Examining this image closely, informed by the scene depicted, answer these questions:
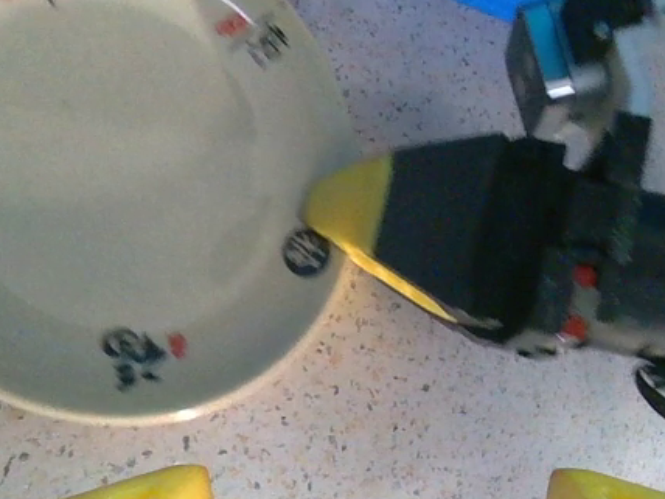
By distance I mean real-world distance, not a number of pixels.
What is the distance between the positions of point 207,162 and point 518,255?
0.106 metres

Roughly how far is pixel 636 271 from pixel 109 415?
15.4 centimetres

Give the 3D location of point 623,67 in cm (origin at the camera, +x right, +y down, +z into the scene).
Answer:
(9.5, -5.9, 19.4)

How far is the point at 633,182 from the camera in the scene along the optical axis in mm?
158

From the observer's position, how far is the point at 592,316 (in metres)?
0.157

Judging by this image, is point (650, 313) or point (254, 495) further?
point (254, 495)

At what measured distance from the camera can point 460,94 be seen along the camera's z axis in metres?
0.294

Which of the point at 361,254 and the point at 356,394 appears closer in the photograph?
the point at 361,254

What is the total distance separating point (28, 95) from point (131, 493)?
13.8 cm

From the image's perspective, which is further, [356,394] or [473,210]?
[356,394]

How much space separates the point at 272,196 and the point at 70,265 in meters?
0.072

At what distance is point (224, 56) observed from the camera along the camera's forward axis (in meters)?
0.216

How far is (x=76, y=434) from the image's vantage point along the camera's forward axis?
0.169 m

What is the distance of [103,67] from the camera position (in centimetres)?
19.3

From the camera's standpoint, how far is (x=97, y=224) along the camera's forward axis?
7.19 inches

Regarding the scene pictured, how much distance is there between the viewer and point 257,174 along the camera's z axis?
0.217m

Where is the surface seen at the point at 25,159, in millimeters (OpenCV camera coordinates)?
(-86, -25, 175)

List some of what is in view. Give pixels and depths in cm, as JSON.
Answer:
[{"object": "speckled countertop", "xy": [401, 422], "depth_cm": 23.7}, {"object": "cream plate", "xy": [92, 171], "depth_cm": 18.5}]
